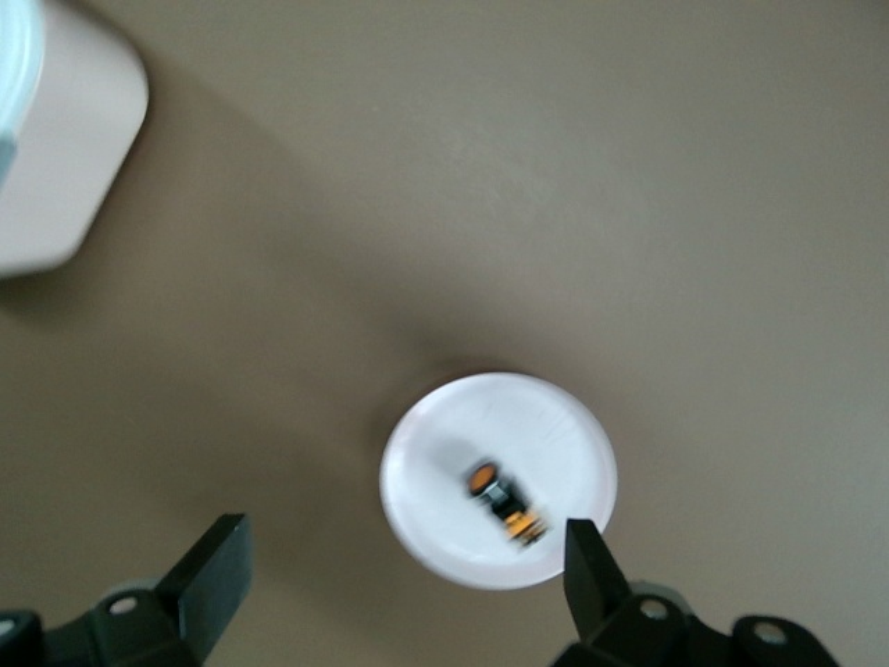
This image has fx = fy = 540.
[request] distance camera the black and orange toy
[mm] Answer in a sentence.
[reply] The black and orange toy sits about 414 millimetres away.
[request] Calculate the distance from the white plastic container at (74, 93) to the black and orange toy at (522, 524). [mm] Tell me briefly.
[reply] Somewhere around 416 millimetres.
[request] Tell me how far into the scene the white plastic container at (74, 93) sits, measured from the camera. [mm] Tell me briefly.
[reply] 321 millimetres from the camera.
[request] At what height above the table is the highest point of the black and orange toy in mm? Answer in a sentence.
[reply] Its top is 42 millimetres up.
